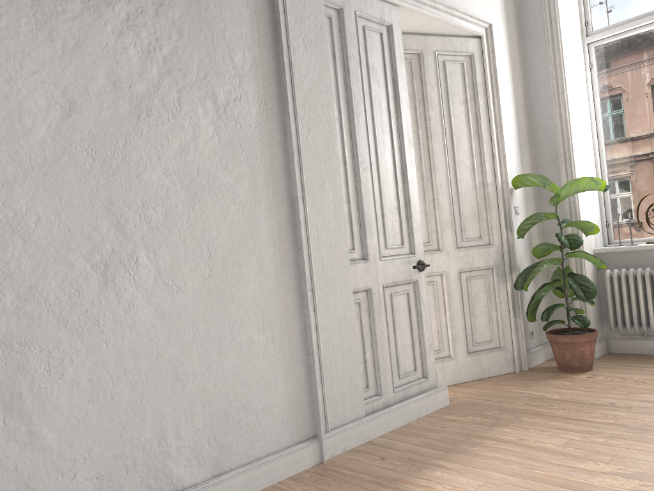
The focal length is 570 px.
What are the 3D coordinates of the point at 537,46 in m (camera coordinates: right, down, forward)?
(1.91, -1.84, 5.13)

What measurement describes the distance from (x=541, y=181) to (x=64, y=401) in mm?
3908

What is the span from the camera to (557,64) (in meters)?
5.00

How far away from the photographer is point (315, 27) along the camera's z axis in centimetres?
336

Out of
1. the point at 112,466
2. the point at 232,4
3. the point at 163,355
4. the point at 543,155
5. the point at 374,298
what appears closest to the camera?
the point at 112,466

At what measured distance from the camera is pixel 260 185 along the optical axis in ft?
9.80

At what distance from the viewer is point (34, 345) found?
2.17 metres

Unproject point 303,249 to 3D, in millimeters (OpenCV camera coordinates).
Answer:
(-127, -8, 3097)

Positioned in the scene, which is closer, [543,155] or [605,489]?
[605,489]

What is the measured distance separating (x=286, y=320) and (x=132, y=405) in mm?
918

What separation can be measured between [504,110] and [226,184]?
3.03m

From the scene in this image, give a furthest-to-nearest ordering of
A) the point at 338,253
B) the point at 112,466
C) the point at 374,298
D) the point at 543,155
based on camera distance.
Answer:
the point at 543,155 > the point at 374,298 > the point at 338,253 > the point at 112,466

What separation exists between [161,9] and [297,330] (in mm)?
1742

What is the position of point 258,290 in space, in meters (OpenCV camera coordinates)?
(-0.35, 0.21, 2.93)

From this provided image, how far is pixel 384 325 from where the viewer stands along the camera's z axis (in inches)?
143

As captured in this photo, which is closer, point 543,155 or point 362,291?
point 362,291

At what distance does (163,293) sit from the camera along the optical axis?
2.56m

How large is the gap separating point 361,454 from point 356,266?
109 centimetres

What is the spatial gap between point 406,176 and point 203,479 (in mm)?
2317

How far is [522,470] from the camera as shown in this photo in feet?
8.96

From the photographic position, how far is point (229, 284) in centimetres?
281

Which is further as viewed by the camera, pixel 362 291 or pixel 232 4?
pixel 362 291

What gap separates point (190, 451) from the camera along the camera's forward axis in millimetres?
2588
